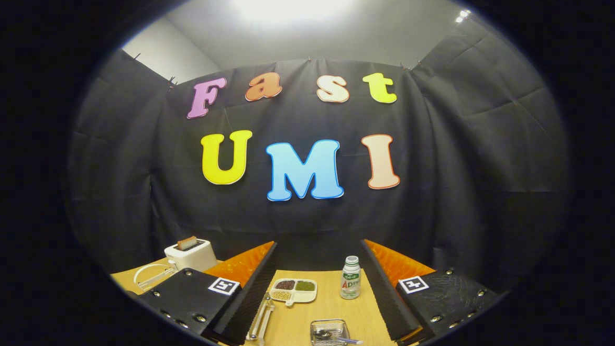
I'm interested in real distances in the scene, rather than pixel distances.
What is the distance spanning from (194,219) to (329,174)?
0.79 meters

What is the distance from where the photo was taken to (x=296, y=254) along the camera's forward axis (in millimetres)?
738

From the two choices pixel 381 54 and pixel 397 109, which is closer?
pixel 397 109

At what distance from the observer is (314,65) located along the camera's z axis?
0.88 meters

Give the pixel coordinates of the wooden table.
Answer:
(317,315)

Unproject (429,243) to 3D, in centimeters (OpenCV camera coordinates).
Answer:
(62.1, 42.2, 64.9)

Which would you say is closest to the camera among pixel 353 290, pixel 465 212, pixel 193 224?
pixel 353 290

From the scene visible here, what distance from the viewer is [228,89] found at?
873 mm

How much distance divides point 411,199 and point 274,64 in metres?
1.23

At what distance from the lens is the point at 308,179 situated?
0.78 m

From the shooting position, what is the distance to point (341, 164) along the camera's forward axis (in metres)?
0.78

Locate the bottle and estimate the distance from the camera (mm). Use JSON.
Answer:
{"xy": [350, 278], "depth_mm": 375}

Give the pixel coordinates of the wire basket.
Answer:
(328,334)

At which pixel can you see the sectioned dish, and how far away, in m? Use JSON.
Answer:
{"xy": [294, 290], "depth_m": 0.456}

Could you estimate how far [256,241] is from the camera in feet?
2.48

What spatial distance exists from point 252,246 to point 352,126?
849mm

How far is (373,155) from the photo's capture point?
77.6 centimetres

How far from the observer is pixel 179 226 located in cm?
73.6

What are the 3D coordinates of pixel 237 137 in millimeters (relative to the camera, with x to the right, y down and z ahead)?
(-372, -214, 833)

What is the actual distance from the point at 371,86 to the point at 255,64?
77.7cm

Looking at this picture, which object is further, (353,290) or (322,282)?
(322,282)
